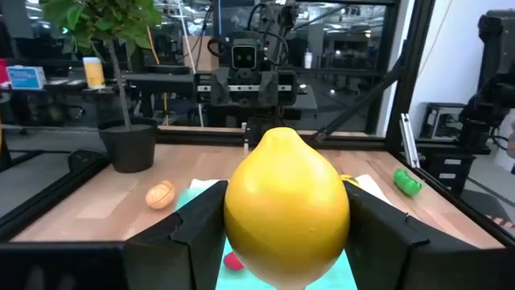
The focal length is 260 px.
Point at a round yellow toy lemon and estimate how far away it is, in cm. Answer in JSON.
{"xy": [286, 208], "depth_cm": 6.7}
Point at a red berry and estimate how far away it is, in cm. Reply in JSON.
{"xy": [229, 264], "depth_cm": 31.2}
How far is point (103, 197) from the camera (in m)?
0.465
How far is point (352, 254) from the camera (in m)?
0.089
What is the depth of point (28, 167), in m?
2.229
